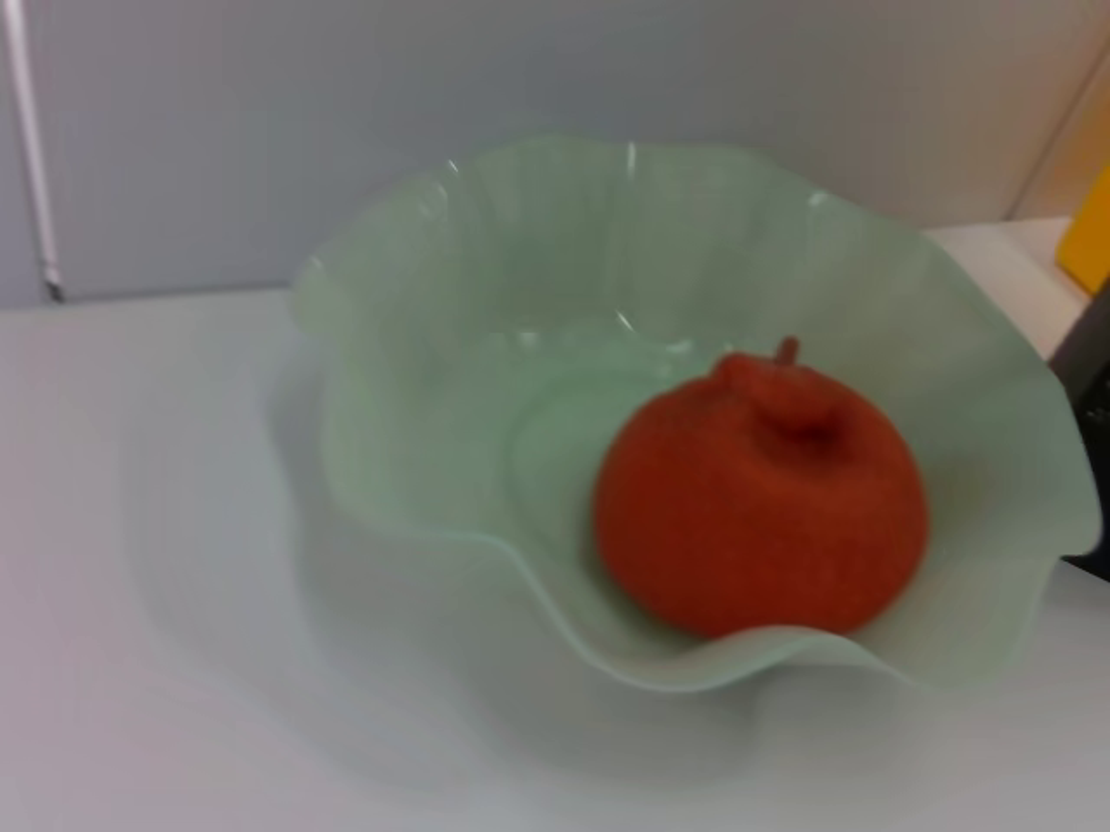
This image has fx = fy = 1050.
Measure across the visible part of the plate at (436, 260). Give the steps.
Real size ≈ 20.9 cm
Edges: (368, 210), (1027, 614)
Size in pixels = sqrt((1027 - 368)^2 + (614 - 210)^2) = 773 px
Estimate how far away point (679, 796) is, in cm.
26.2
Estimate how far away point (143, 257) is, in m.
0.338
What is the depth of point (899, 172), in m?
0.433
